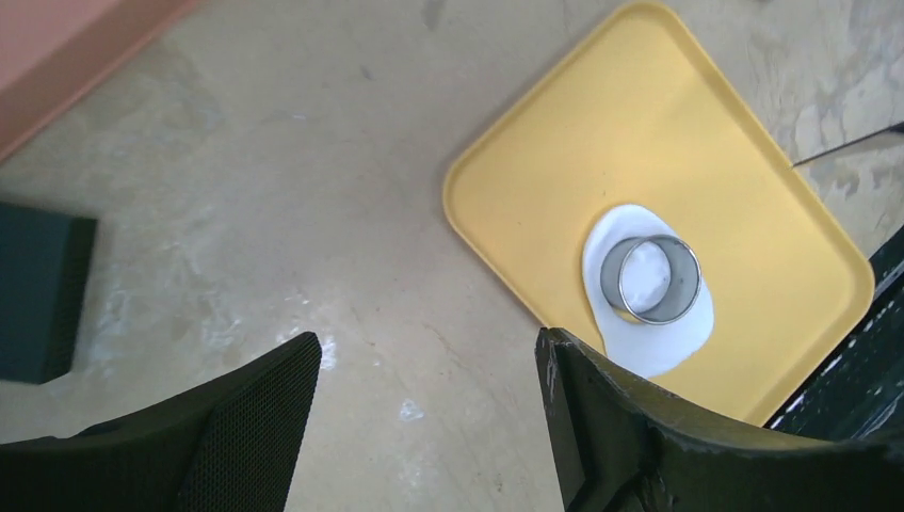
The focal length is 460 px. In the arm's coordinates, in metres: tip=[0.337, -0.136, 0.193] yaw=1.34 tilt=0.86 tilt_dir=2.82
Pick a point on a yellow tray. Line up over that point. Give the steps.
Yellow tray: pixel (632, 128)
Spot straight below the gripper: (417, 298)
Gap right in the image ≈ 0.155 m
Gap up in the image ≈ 0.124 m
Image right, in the arm's axes = (cos(yaw), sin(yaw)) = (cos(1.34), sin(1.34)) = (0.229, 0.973)
Image up, in the arm's axes = (-sin(yaw), cos(yaw)) = (-0.973, 0.229)
Move = gap right × image right + gap up × image up = 0.155 × (0.229, 0.973) + 0.124 × (-0.973, 0.229) = (-0.085, 0.179) m
Target = tip + move = (0.337, -0.136) + (-0.085, 0.179) = (0.252, 0.043) m
Length of the move = √((-0.085)² + 0.179²) = 0.198 m
Already lined up (within 0.02 m)? 0.198 ≥ 0.02, so no
